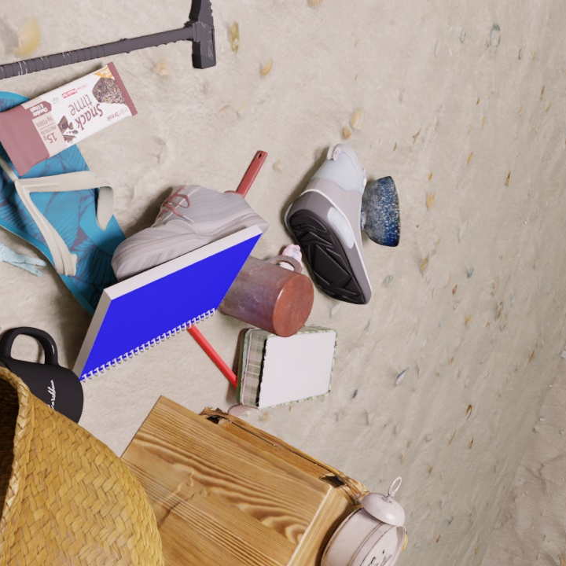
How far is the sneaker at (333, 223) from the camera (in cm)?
110.2
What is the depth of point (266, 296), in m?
0.920
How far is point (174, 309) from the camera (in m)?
0.799
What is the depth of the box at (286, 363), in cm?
109.6
